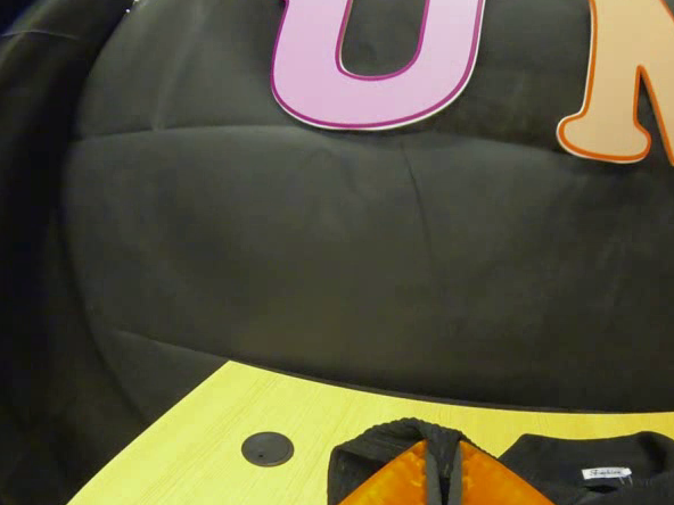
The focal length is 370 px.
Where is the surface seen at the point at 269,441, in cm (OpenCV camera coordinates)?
(-7.6, 19.1, 28.9)

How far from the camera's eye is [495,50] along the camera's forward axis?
0.969ft

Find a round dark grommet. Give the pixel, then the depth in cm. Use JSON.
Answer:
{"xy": [268, 449], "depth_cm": 27.8}

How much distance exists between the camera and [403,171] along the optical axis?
0.35 meters

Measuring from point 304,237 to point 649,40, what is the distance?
47.7 cm

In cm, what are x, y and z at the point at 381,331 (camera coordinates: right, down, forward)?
(4.8, 10.1, 39.3)

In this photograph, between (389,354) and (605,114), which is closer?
(605,114)

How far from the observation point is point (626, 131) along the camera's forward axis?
261 millimetres

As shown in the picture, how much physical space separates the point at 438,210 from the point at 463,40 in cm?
21.7

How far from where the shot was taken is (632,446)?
20.2 centimetres

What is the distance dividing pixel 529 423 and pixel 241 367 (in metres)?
0.35

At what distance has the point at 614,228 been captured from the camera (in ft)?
0.94

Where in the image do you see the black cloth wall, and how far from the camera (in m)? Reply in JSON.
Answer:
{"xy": [450, 270], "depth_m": 0.351}

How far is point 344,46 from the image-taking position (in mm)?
358

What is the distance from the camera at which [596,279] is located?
30.1 centimetres

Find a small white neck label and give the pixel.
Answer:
(606, 473)

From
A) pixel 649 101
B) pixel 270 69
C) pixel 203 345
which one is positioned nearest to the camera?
pixel 649 101

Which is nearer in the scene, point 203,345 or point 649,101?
point 649,101

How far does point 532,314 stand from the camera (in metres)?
0.33

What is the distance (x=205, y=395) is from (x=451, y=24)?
52.6 cm
